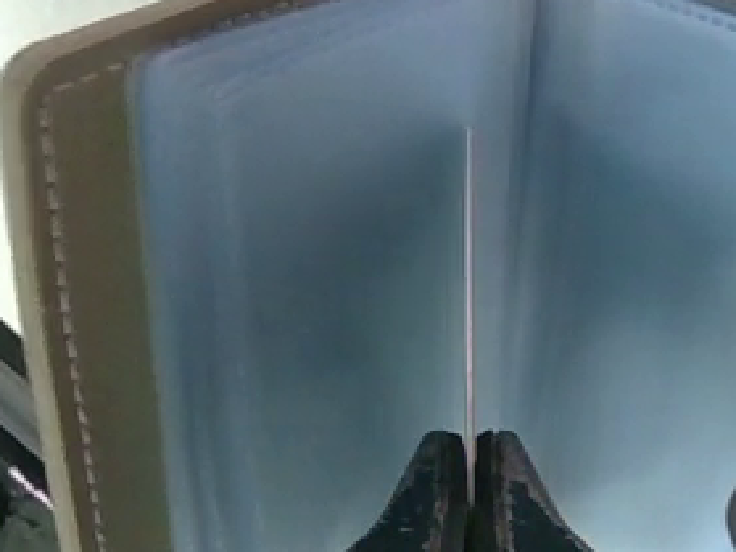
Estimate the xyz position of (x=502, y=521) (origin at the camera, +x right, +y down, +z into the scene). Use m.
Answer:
(0.013, 0.023, 0.107)

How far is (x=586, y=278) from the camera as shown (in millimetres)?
174

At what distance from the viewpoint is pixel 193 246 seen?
128mm

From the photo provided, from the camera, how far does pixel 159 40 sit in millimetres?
115

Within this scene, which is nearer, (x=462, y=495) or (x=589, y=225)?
(x=462, y=495)

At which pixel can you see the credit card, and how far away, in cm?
[465, 270], 17.0 cm

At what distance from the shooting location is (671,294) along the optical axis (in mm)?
165

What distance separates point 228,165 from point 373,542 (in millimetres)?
47

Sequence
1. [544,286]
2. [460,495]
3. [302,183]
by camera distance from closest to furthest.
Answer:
[460,495] < [302,183] < [544,286]

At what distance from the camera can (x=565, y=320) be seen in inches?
7.14

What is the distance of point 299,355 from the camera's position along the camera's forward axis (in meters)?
0.149

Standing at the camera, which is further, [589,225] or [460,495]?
[589,225]

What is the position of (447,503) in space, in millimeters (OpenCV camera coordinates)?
(8, 23, 113)

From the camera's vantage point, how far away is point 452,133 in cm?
15.7

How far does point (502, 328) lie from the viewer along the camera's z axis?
7.28 inches

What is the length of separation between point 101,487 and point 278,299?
0.031 meters

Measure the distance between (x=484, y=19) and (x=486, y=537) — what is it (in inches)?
3.06

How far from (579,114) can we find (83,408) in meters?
0.081
